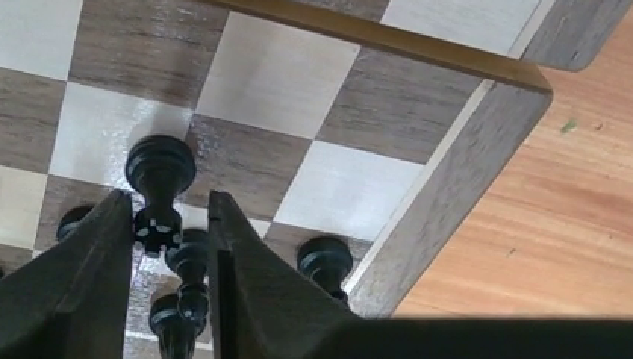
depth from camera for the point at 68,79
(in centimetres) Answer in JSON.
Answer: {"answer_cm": 14.0}
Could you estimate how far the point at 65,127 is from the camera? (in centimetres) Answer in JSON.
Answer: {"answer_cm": 14.9}
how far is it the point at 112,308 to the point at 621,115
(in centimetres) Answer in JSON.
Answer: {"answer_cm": 16.5}
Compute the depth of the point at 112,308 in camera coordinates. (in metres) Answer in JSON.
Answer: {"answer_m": 0.104}
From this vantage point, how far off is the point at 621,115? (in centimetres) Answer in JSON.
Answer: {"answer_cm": 20.9}
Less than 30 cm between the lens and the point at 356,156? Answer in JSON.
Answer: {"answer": true}
